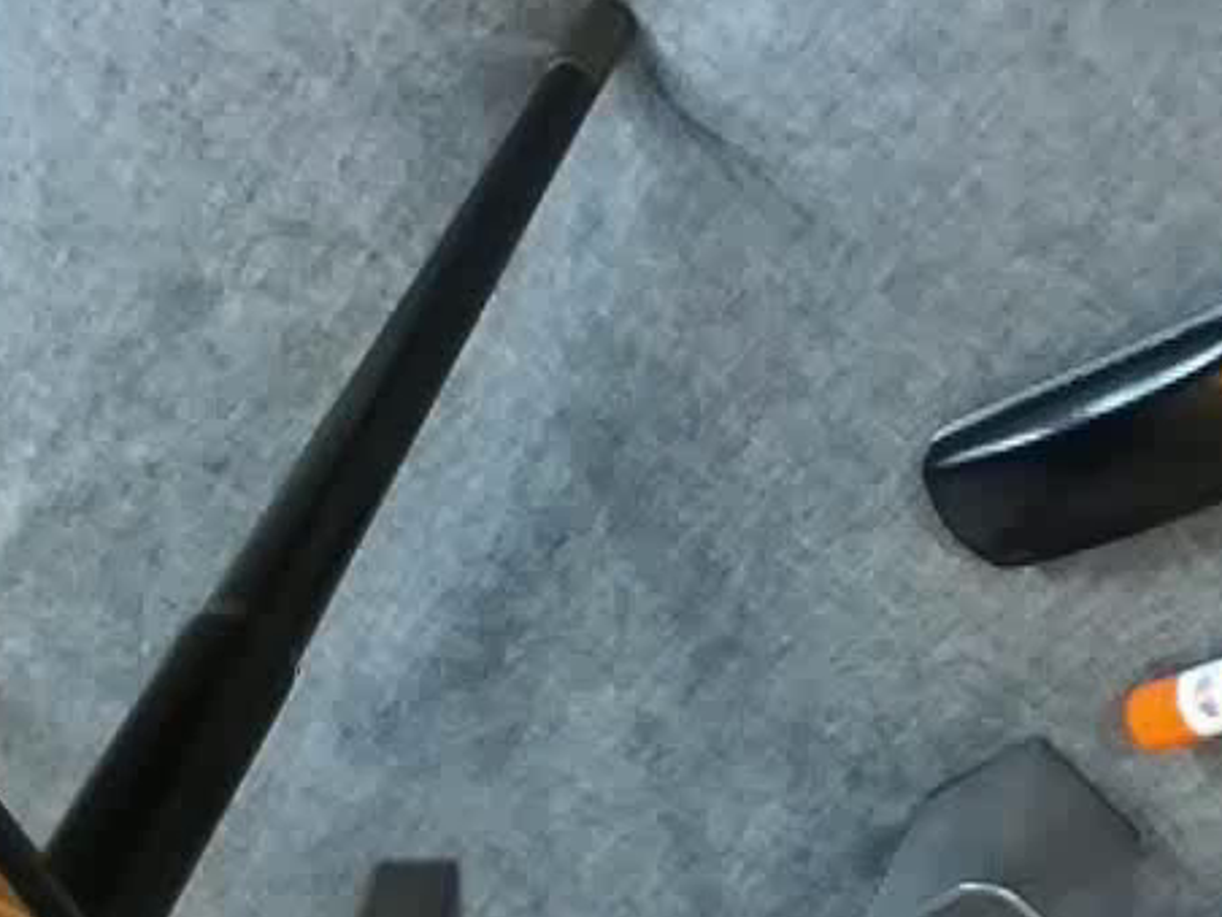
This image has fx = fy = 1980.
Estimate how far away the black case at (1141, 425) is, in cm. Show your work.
Real span ~ 6.3 cm
Endpoints: (1112, 356), (1181, 521)
Span in the image = sqrt((1181 - 1112)**2 + (521 - 356)**2) = 179 px
Depth = focal length * real span / span in the image = 1980 * 6.3 / 179 = 69.7 cm
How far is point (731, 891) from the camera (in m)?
0.868
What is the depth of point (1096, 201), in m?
0.674
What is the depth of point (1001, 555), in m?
0.744
